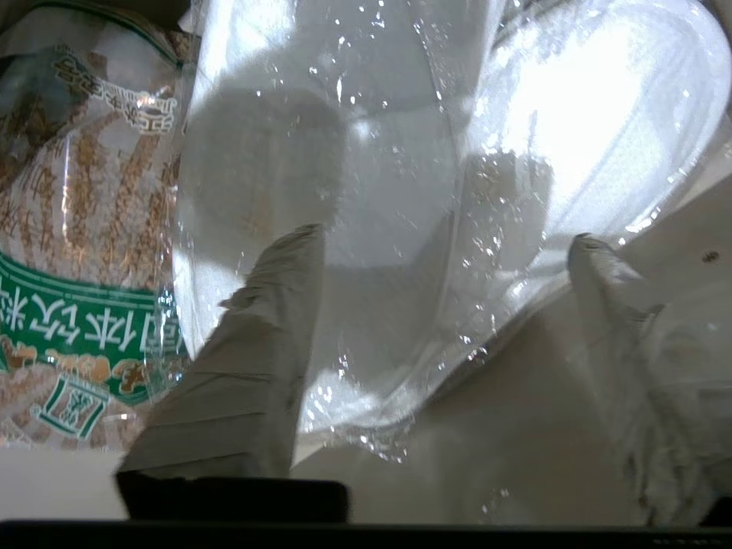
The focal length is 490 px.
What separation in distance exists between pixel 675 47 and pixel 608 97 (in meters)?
0.029

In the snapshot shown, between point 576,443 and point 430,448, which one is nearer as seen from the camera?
point 576,443

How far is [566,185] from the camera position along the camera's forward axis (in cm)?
21.0

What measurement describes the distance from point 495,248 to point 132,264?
0.507 ft

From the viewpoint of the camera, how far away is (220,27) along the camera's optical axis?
5.96 inches

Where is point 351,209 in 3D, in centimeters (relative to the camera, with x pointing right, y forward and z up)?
(-0.5, 18.1, 2.4)

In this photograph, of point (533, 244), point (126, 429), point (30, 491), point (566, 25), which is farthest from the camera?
point (30, 491)

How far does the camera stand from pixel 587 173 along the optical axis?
20.9cm

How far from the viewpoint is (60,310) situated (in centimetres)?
22.1

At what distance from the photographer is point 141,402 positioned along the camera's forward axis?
26.2 centimetres

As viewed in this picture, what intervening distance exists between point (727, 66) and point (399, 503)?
26.2 cm

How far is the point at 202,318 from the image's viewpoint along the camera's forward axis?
18.9cm

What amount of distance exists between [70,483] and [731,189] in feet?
1.487

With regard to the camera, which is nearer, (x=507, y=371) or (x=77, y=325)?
(x=77, y=325)

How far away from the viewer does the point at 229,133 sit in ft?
0.559

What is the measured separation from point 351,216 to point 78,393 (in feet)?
0.555

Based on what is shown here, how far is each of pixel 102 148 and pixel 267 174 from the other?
65 mm

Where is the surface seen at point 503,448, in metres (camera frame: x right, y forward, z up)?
(0.071, 0.247, -0.090)

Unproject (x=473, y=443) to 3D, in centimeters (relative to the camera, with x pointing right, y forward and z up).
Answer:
(5.9, 26.2, -9.2)

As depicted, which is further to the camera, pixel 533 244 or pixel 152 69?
pixel 533 244

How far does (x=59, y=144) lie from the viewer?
192mm

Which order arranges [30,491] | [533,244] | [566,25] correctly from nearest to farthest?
[566,25] → [533,244] → [30,491]

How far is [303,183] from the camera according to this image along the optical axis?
0.178 m
